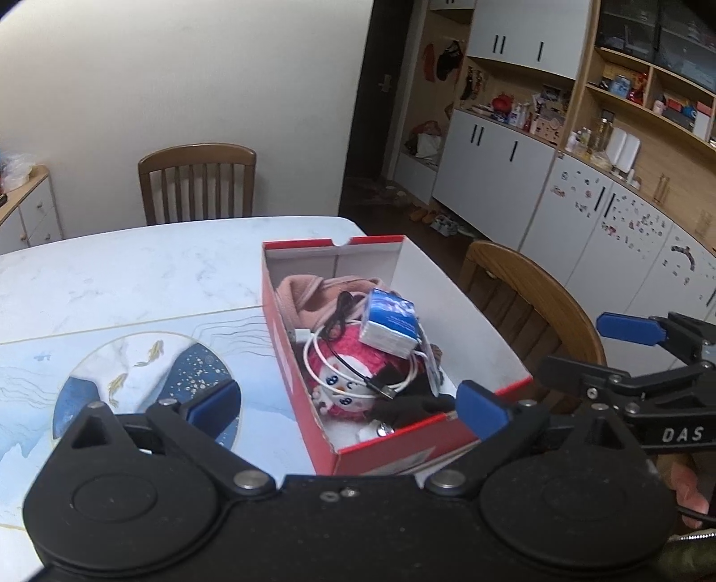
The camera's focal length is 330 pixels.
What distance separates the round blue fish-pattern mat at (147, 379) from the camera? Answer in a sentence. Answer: The range from the camera to the round blue fish-pattern mat at (147, 379) is 333 millimeters.
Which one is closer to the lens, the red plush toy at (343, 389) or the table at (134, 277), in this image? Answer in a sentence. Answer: The nearer to the camera, of the red plush toy at (343, 389) and the table at (134, 277), is the red plush toy.
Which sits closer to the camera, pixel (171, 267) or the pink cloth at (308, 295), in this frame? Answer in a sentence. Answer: Comparing pixel (171, 267) with the pink cloth at (308, 295), the nearer to the camera is the pink cloth at (308, 295).
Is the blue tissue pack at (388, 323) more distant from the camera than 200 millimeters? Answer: yep
